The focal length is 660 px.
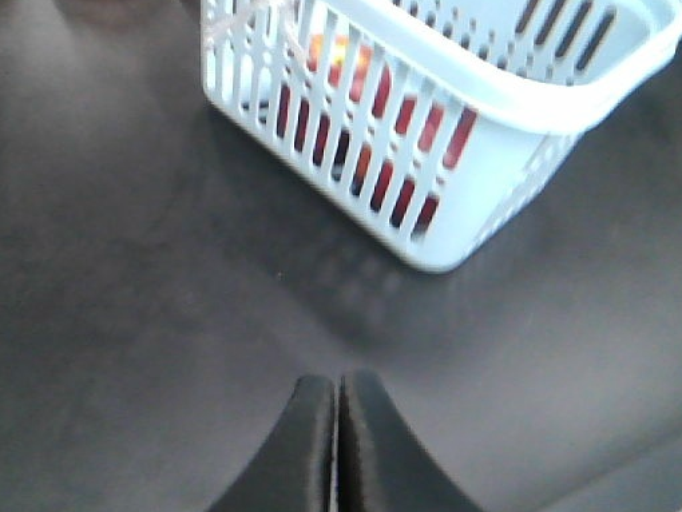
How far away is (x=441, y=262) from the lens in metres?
0.40

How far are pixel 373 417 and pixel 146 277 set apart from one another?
0.29 metres

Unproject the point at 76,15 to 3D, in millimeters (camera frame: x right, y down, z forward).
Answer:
(-202, -185, 506)

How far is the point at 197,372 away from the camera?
0.34 m

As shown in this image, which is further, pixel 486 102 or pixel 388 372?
pixel 388 372

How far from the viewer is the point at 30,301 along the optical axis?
1.113ft

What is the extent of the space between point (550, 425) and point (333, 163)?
0.20m

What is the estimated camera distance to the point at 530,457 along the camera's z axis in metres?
0.35

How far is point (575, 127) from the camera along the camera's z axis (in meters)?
0.30

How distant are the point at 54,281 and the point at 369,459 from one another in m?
0.31

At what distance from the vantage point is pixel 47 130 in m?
0.42

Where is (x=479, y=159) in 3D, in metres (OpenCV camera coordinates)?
(0.069, -0.048, 0.330)

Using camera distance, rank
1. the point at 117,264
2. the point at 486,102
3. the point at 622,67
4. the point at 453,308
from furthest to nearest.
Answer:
the point at 453,308, the point at 117,264, the point at 622,67, the point at 486,102

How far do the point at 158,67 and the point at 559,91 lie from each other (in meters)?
0.31

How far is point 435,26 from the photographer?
1.624 ft

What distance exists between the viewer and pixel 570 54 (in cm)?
44.1

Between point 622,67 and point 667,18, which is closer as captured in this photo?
point 622,67

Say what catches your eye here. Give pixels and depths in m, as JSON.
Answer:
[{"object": "basket", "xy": [500, 161], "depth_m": 0.329}]
